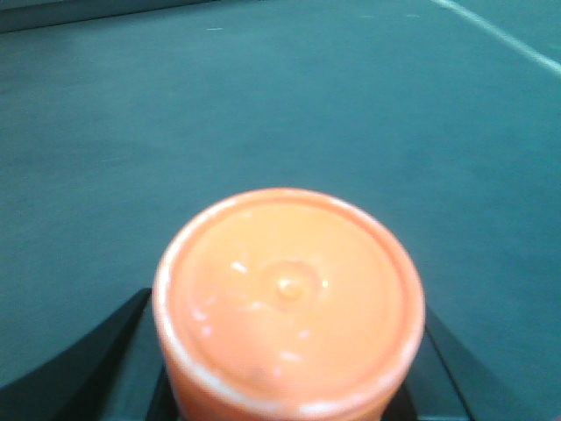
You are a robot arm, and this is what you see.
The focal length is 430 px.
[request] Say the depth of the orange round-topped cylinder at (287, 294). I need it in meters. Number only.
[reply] 0.081
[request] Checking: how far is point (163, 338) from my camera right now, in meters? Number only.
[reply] 0.074
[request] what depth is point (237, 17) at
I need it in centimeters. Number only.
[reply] 84.9
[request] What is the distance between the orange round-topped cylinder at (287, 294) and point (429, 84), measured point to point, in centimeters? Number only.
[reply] 69.1
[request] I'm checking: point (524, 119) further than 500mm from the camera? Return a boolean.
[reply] True
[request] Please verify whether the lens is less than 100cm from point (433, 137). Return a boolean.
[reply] True
